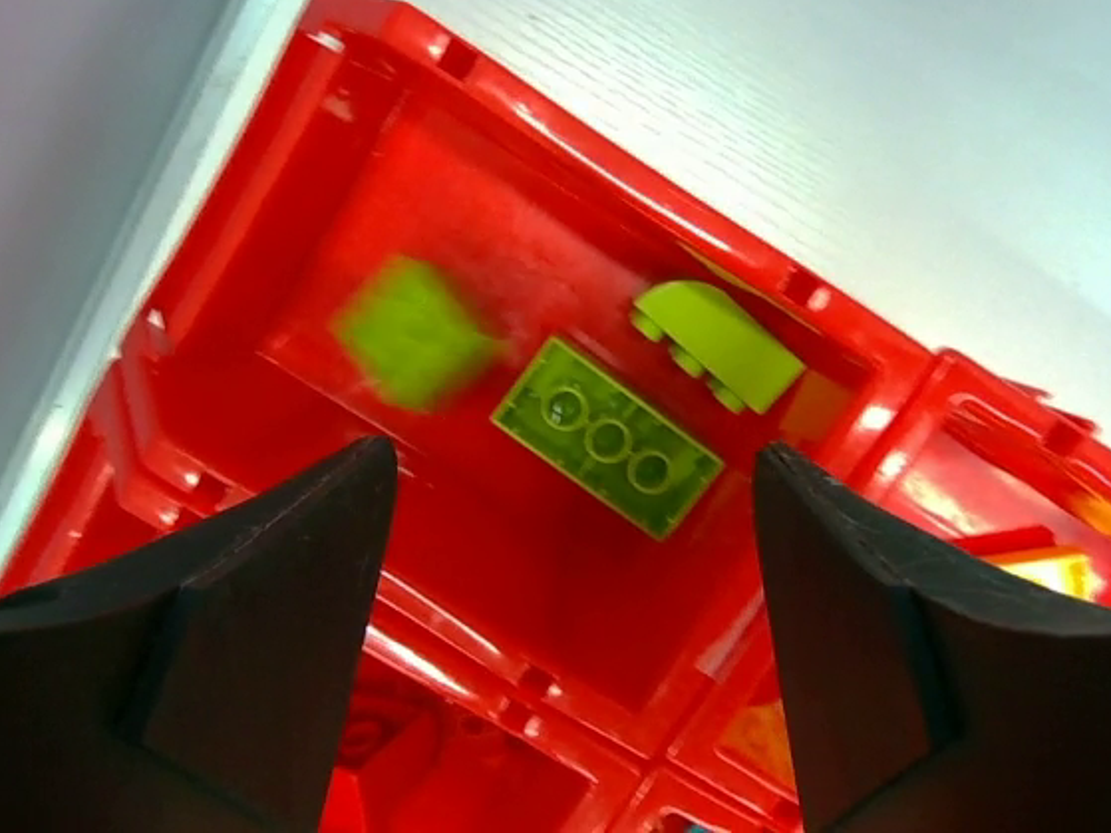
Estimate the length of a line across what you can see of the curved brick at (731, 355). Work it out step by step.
Physical span ≈ 4.7 cm
Edge pixels: (653, 286), (778, 396)
Span in pixels = √((778 − 653)² + (396 − 286)²) = 167 px
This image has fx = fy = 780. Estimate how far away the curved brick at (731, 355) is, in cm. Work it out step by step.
Depth = focal length × physical span / span in pixels = 780 × 4.7 / 167 = 22.0 cm
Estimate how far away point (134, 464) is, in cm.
17.8
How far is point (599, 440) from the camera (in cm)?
23.2
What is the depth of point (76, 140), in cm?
23.9
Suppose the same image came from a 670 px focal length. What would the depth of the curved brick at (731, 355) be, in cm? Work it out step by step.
Depth = focal length × physical span / span in pixels = 670 × 4.7 / 167 = 18.9 cm
